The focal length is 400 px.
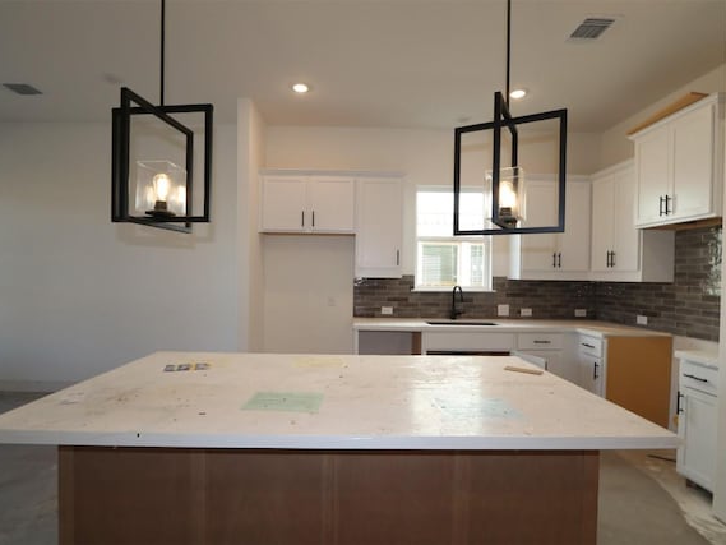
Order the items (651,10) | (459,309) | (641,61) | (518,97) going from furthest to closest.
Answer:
(459,309)
(518,97)
(641,61)
(651,10)

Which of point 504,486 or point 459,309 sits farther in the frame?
point 459,309

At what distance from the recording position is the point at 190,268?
14.2 ft

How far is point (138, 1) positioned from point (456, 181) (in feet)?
7.18

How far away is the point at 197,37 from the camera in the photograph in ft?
8.91

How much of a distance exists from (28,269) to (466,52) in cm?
480

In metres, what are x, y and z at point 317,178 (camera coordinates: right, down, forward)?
(-0.45, -0.92, 3.95)

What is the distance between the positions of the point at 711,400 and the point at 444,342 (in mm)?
1841

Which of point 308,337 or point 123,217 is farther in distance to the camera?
point 308,337

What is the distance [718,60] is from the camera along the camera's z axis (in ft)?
9.45

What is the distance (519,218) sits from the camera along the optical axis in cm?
169

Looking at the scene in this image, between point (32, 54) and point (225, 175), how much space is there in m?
1.75

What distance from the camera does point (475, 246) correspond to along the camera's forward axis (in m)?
4.40

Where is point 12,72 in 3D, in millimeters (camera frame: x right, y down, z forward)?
(-2811, -1604, 3219)

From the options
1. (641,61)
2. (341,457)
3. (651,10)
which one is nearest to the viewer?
(341,457)

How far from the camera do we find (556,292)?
4330mm

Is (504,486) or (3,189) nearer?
(504,486)

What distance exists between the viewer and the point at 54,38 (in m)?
2.76

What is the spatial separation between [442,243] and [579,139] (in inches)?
72.5

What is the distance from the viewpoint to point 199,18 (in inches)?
99.2

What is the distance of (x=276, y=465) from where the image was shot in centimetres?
140

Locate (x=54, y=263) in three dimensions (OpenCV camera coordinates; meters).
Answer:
(-3.32, -0.10, 4.33)

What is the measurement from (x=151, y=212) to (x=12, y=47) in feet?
8.26
